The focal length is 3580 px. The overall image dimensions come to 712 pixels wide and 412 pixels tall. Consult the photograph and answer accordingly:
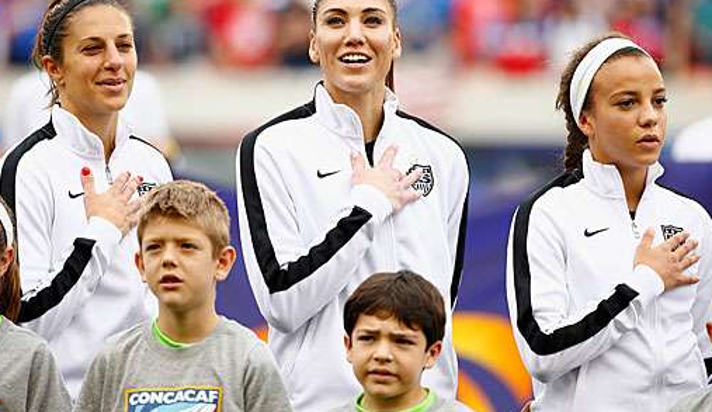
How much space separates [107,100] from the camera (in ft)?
39.1

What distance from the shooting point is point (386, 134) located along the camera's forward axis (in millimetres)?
11774

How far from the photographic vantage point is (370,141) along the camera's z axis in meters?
11.8

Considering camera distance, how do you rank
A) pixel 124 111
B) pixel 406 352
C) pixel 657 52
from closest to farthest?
pixel 406 352 < pixel 124 111 < pixel 657 52

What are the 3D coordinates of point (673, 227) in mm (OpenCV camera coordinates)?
(1017, 67, 11453)

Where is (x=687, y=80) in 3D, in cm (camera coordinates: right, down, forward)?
(278, -105, 3002)

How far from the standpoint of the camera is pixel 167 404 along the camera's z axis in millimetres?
10460

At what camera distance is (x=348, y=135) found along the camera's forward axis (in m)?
11.6

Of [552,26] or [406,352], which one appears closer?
[406,352]

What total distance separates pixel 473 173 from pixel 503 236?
42.0 feet

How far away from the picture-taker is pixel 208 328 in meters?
10.7

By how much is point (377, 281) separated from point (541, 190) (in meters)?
1.19

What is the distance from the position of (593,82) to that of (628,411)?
1148 millimetres

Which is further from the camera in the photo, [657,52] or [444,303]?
[657,52]

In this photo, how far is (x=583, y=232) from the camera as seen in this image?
443 inches

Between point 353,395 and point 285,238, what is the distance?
1.82 feet

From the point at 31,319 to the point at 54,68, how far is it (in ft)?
3.60

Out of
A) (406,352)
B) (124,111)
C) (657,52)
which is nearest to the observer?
(406,352)

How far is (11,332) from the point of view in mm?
11062

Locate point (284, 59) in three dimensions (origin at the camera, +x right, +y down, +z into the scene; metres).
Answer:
(-0.62, -1.26, 30.80)

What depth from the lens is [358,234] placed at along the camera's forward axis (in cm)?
1108

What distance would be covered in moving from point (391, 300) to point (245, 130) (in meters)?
21.0

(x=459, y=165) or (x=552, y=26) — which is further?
(x=552, y=26)
